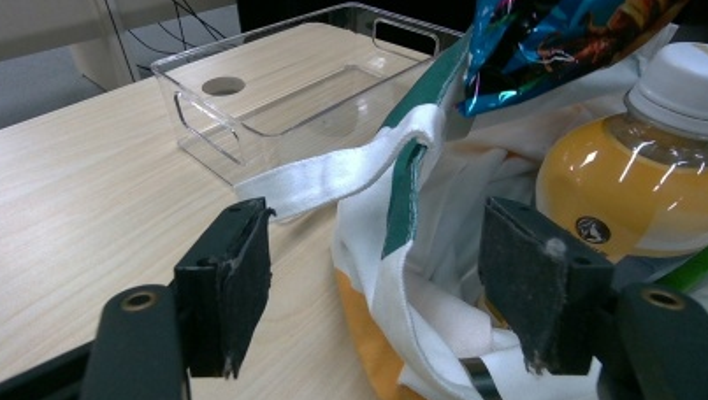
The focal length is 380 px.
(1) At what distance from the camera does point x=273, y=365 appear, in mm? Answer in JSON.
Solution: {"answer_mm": 208}
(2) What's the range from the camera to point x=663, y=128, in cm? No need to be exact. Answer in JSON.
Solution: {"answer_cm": 12}
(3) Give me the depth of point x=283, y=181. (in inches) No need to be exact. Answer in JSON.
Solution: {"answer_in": 5}
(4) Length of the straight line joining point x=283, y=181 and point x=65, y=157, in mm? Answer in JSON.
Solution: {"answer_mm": 304}
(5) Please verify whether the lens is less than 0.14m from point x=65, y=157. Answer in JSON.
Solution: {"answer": false}
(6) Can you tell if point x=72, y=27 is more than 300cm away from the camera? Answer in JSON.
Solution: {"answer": false}
